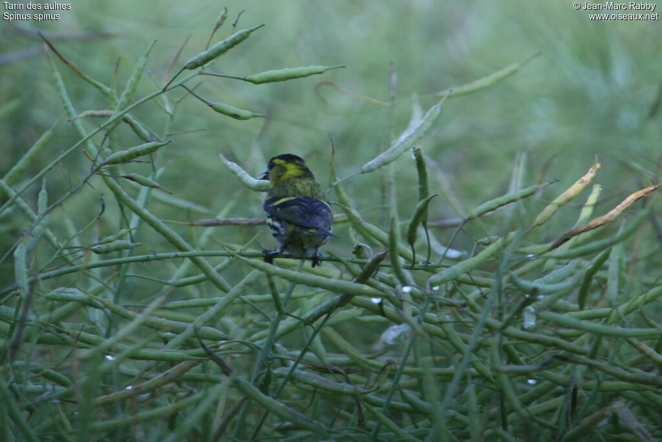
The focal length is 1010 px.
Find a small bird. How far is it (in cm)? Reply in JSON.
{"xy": [296, 208], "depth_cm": 74.2}
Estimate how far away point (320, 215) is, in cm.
72.0
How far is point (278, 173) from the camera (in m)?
0.889
